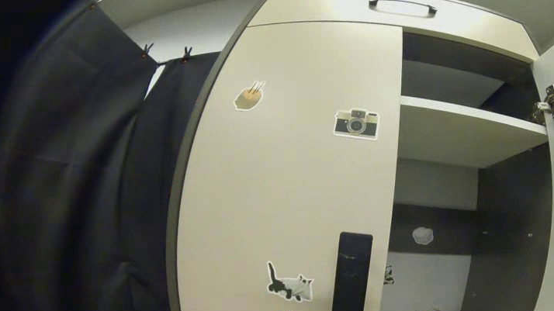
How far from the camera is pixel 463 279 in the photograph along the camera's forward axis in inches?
15.31

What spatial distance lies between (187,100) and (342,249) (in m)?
0.98

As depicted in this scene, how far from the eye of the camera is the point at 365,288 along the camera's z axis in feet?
0.60

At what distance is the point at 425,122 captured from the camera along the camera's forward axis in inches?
12.20

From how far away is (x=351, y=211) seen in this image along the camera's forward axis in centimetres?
24.3

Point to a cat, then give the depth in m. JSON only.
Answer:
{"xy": [288, 287], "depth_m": 0.239}

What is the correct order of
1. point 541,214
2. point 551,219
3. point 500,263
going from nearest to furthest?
point 551,219, point 541,214, point 500,263

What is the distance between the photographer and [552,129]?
17.9cm

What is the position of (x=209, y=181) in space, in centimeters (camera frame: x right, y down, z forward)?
(-8.6, 3.4, 30.3)

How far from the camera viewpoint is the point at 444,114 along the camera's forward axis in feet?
0.89

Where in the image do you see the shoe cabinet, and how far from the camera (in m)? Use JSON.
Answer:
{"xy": [404, 10], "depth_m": 0.322}

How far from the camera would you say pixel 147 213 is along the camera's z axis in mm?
550

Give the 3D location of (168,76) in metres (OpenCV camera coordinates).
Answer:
(-0.559, -0.448, 1.091)

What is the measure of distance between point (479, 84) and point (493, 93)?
49 mm

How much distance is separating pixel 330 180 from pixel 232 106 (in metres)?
0.17

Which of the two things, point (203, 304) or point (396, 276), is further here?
point (396, 276)

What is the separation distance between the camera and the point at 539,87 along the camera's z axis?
20.7 centimetres

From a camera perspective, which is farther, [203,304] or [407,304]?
[407,304]

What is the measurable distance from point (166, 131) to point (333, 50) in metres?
0.75
